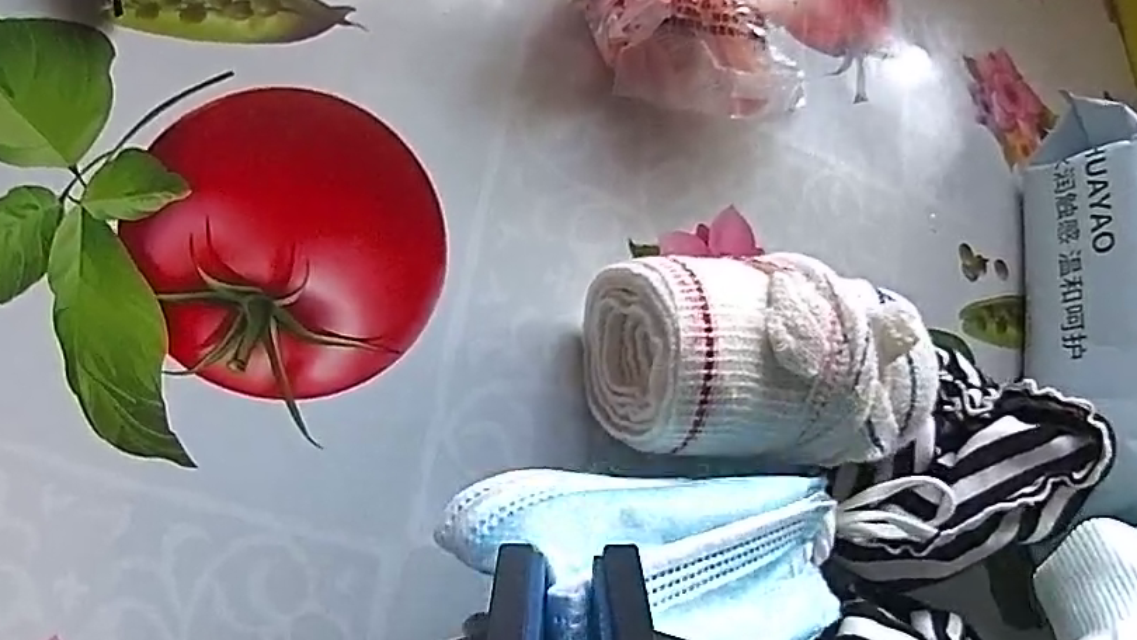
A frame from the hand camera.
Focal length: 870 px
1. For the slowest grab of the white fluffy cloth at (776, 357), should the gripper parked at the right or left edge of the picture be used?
left
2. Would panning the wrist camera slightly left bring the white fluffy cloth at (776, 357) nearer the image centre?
no
